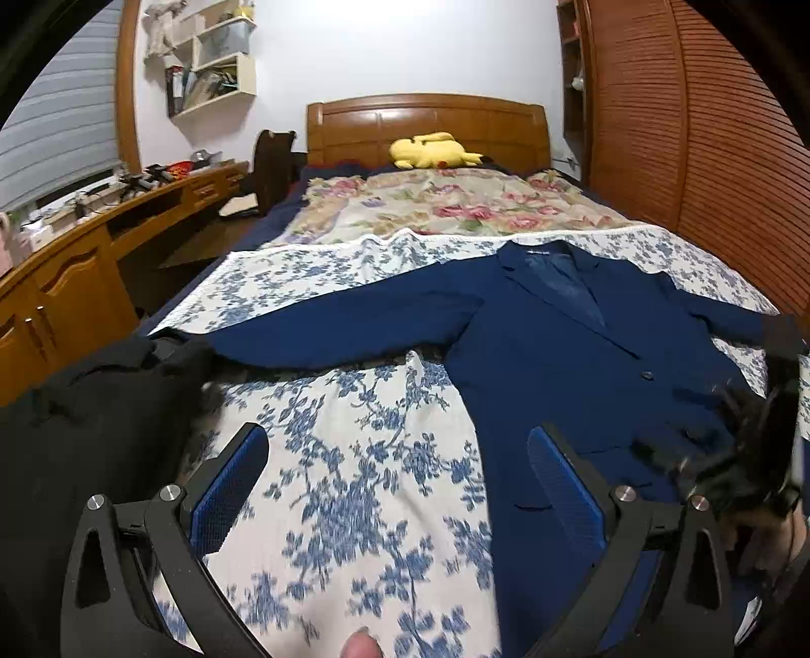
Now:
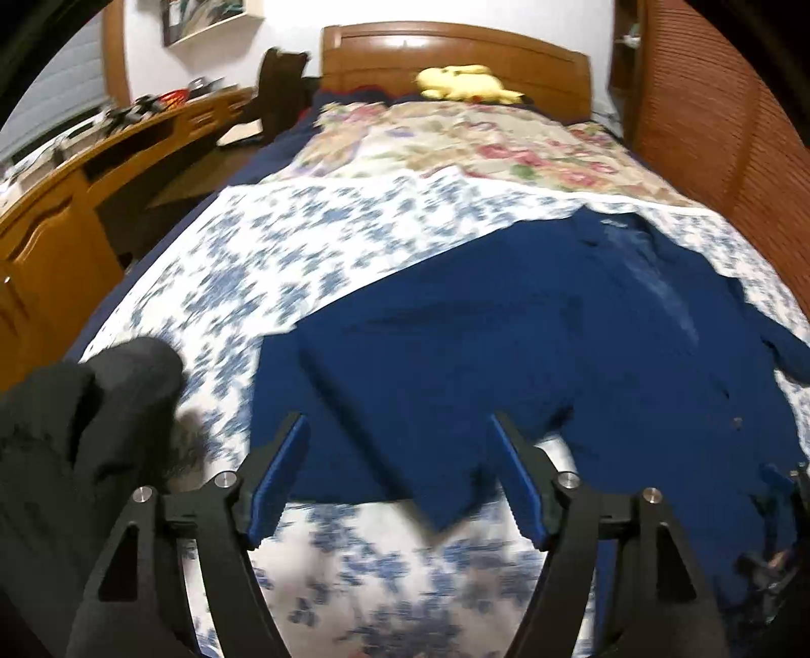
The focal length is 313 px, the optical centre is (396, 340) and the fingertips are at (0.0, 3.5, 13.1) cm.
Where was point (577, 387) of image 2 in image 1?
[481, 369]
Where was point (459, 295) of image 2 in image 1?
[391, 308]
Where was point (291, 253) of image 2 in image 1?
[283, 296]
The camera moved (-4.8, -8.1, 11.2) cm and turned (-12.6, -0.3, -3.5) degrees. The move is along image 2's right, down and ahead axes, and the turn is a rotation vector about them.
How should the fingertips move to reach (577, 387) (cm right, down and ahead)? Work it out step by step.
Same point in image 1: (481, 369)
Lens distortion: too large to triangulate
Depth ≈ 19.0 cm
Right of the camera ≈ 12.6 cm
Down from the camera ≈ 3.2 cm
From the fingertips = (right, down, depth) − fingertips = (12.6, 3.2, 19.0) − (0.0, 3.5, 13.1) = (12.6, -0.3, 5.9) cm
Between the fingers? no
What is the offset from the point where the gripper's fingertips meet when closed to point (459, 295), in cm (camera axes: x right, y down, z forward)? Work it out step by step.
Same point in image 1: (391, 308)
Lens distortion: small
Corrected for the turn = (391, 308) rotated by (12.6, 0.3, 3.5) degrees = (397, 235)
Parallax in x = 397 − 459 = -62 px
Pixels from centre = 397 − 396 = 1 px
Depth = (focal length × move right − pixels from centre × move ahead) ÷ parallax = (313 × (-4.8) − 1 × 11.2) ÷ (-62) = (-1502.4 − 11.2) ÷ (-62) = -1513.6 ÷ (-62) = 24.4 cm
Right of the camera = (x − centre x) × depth ÷ focal length = (459 − 396) × 24.4 ÷ 313 = 4.9 cm
Down from the camera = (y − centre y) × depth ÷ focal length = (295 − 340) × 24.4 ÷ 313 = -3.5 cm
From the fingertips = (right, down, depth) − fingertips = (4.9, -3.5, 24.4) − (0.0, 3.5, 13.1) = (4.9, -7.0, 11.3) cm
Between the fingers? no
